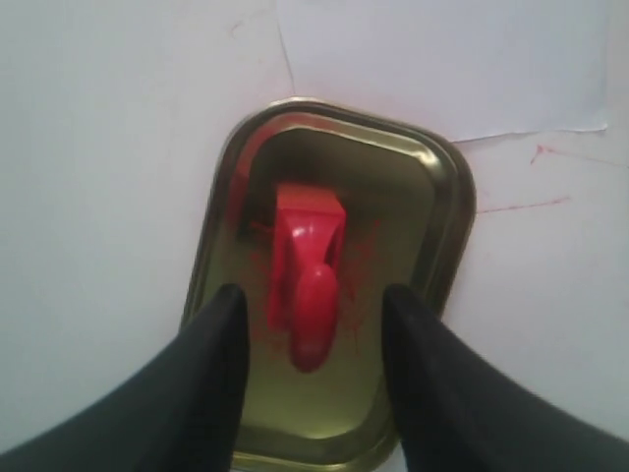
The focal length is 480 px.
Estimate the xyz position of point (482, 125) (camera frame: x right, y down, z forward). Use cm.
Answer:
(5.8, -3.1, 16.7)

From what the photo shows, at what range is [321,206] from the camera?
15.1 cm

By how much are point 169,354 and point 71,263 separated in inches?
3.74

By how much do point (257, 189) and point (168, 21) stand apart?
0.06m

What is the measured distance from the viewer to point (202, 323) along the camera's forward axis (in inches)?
4.21

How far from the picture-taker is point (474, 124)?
16.7 cm

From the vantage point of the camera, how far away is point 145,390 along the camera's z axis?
0.269 ft

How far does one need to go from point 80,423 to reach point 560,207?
0.16m

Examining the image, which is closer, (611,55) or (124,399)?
(124,399)

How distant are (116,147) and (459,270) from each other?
0.420 feet

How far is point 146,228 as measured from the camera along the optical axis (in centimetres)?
16.9

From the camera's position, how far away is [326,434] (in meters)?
0.19

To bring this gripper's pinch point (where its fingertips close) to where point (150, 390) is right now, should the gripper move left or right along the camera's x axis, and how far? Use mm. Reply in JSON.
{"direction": "left", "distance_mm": 27}

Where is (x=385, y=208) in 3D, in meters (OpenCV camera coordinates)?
(0.026, -0.002, 0.169)

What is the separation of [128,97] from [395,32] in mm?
90

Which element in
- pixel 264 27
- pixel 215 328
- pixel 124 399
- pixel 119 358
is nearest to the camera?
pixel 124 399

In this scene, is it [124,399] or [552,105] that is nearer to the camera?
[124,399]

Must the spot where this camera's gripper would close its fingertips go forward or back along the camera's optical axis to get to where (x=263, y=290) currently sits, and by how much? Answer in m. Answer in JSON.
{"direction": "forward", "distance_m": 0.055}

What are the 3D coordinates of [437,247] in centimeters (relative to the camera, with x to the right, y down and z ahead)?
(4.4, 1.1, 17.3)

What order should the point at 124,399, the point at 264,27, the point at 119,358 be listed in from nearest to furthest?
1. the point at 124,399
2. the point at 264,27
3. the point at 119,358

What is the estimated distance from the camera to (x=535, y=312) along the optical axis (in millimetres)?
184

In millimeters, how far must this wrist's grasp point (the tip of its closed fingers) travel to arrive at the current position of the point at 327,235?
34

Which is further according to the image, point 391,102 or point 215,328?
point 391,102

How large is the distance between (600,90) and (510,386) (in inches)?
5.22

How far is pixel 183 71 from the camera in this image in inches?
6.23

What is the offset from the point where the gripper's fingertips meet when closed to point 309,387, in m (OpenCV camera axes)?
(-0.001, 0.035, 0.069)

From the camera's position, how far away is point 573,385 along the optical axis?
0.631ft
